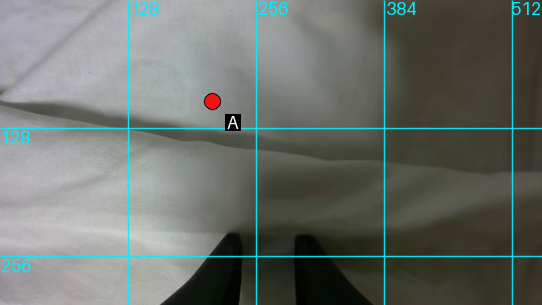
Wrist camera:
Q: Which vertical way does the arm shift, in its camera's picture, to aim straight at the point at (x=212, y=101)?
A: Up.
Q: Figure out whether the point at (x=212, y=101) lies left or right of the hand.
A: Left.
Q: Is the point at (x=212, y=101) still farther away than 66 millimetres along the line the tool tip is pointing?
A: No.
